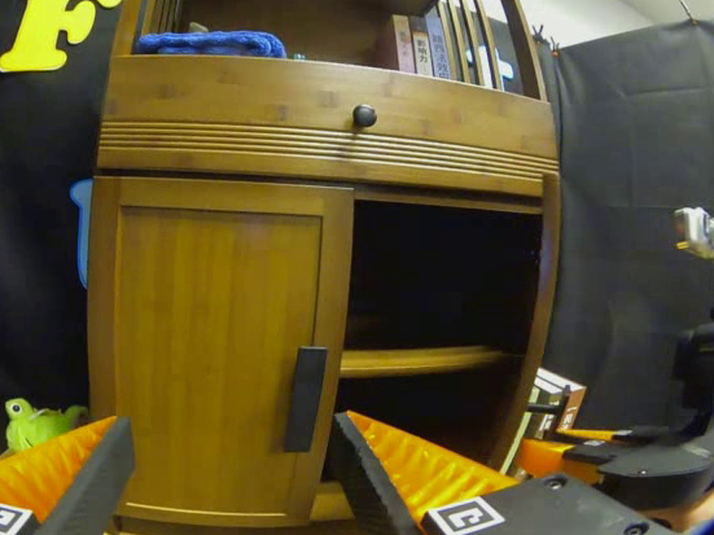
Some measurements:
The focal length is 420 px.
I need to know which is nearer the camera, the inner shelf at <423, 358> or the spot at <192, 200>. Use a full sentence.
Comparing how far the inner shelf at <423, 358> and the spot at <192, 200> are from the camera, the nearer is the spot at <192, 200>.
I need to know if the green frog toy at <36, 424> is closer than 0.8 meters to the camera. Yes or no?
Yes
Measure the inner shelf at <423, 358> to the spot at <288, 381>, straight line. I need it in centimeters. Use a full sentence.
The distance of the inner shelf at <423, 358> from the spot at <288, 381> is about 18.2 centimeters.
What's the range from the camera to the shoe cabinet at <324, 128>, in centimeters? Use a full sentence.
In camera coordinates, the shoe cabinet at <324, 128> has a depth of 42.7 centimeters.
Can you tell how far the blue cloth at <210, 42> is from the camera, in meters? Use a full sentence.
The depth of the blue cloth at <210, 42> is 0.438 meters.
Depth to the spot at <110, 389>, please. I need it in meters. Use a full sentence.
Seen from the camera, the spot at <110, 389> lies at a depth of 0.394 meters.
